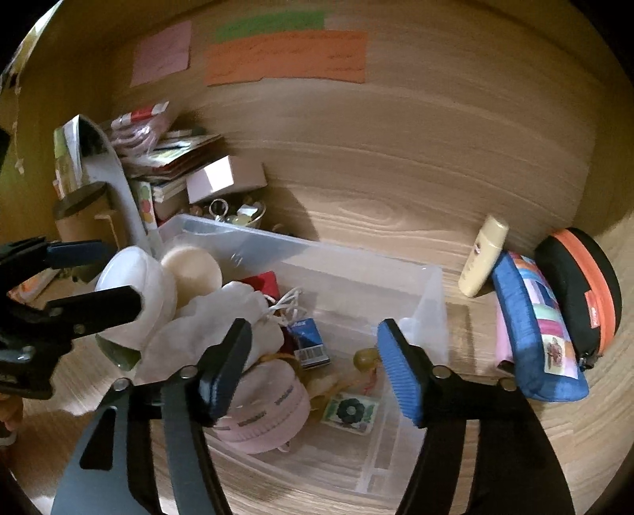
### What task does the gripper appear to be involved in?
It seems to be handling or sorting small items around a clear plastic bin.

### distance from camera to the spot at pixel (441, 130)?
20.7 centimetres

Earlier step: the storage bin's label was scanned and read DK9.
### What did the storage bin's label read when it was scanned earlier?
DK9

### Is the cream bottle at (483, 258) less than 50 centimetres out from the lens?
yep

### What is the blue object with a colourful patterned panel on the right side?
It is a fabric zip pouch, like a pencil case.

### The spot at pixel (403, 222) or the spot at pixel (447, 106): which one is nearer the camera?
the spot at pixel (447, 106)

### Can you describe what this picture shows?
Black gripper fingers reach toward a clear plastic bin of assorted small items on a wooden surface, with pouches, a cream bottle and a pile of papers and boxes around it.

